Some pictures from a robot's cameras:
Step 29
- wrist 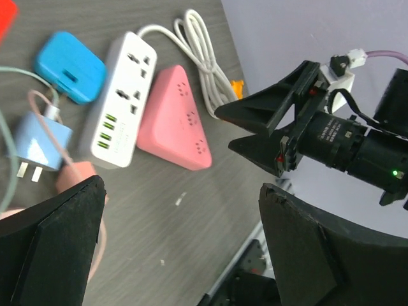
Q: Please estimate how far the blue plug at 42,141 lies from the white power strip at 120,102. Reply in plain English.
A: Around 3.7 inches, point to point.
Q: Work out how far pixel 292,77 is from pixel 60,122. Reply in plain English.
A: That's roughly 10.1 inches.
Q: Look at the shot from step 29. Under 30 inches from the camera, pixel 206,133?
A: Yes.
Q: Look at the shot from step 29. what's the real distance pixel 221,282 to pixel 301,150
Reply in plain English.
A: roughly 10.3 inches
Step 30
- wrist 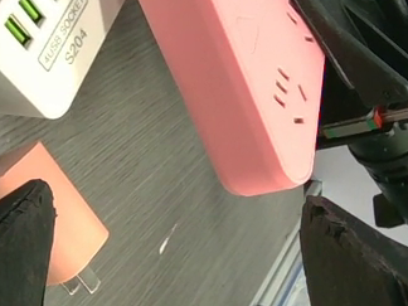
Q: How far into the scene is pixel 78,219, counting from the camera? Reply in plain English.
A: 7.2 inches.
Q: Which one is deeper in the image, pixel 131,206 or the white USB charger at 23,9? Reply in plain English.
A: It's pixel 131,206.
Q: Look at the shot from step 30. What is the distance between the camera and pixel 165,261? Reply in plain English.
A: I'd estimate 13.9 inches.
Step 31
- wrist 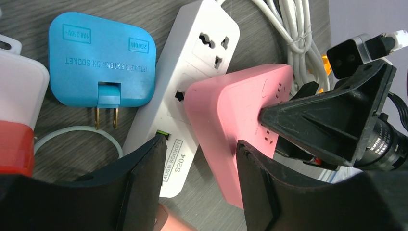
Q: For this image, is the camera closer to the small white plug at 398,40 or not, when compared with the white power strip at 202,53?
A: No.
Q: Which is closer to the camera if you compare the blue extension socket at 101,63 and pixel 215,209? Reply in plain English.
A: The blue extension socket at 101,63.
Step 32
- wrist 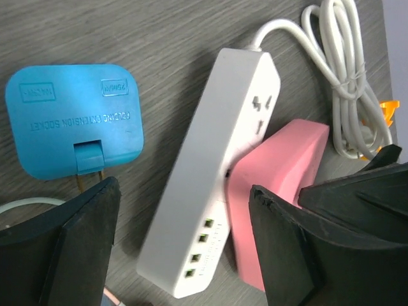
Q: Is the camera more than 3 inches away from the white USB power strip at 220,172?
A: Yes.
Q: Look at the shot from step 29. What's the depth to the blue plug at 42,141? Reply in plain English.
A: Maybe 9.3 inches.
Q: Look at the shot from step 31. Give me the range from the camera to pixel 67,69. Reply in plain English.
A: About 4.7 inches.
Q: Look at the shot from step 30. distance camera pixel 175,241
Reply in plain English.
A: It's 14.2 inches away.
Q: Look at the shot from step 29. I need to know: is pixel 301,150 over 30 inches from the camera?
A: No.
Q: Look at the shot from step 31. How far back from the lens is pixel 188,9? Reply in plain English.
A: Looks like 6.4 inches.
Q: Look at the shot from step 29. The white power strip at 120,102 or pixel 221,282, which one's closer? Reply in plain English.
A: The white power strip at 120,102 is the nearer one.
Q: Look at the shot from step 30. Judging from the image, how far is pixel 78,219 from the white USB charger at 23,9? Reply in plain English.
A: Just about 2.8 inches.
